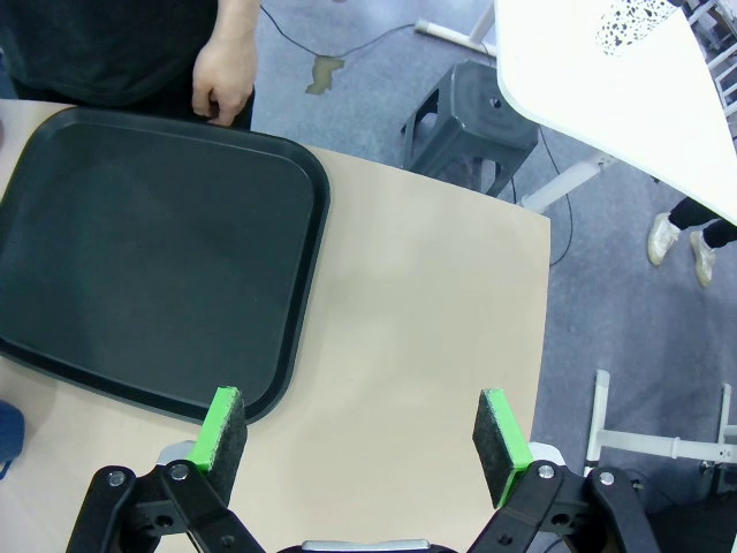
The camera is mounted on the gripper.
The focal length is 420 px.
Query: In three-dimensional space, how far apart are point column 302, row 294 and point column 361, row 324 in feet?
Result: 0.2 feet
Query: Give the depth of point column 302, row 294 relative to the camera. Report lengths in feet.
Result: 1.2 feet
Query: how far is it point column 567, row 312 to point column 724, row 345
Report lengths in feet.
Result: 3.6 feet
